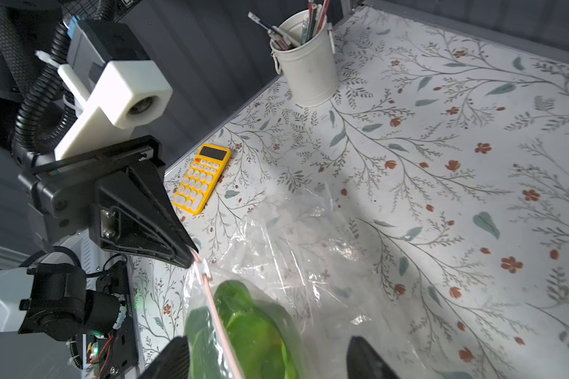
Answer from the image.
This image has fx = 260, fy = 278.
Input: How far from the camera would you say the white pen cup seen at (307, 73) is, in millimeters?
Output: About 425 millimeters
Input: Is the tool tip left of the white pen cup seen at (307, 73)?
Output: Yes
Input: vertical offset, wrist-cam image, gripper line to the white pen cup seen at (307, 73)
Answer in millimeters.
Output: 83 millimeters up
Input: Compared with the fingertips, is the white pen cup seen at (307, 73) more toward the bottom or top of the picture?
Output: Top
